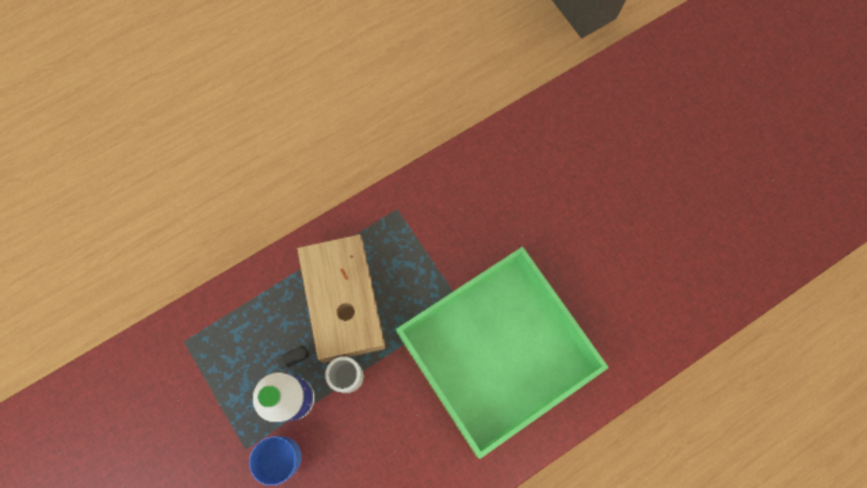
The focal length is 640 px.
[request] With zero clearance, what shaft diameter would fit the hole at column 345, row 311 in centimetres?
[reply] roughly 3cm
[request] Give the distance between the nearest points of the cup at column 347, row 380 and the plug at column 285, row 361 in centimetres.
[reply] roughly 5cm
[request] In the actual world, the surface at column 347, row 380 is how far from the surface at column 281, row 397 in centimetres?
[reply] roughly 19cm
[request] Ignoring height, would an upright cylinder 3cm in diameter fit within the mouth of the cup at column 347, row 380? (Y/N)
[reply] Y
